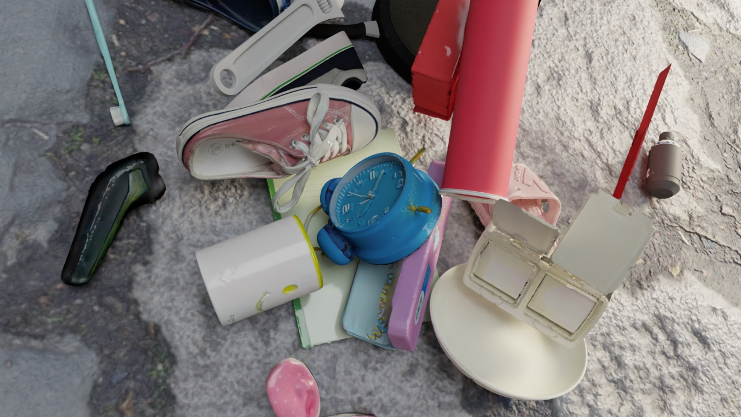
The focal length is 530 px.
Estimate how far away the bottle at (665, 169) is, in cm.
79.9
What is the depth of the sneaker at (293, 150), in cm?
57.1
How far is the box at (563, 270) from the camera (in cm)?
52.5
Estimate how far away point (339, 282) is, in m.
0.625
